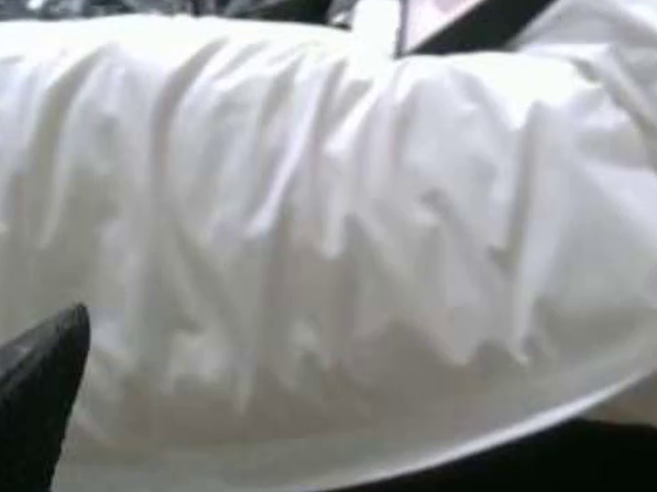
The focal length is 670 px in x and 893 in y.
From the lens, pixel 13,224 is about 0.496 m away.
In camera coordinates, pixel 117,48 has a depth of 0.514 m.
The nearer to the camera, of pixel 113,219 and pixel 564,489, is pixel 113,219.
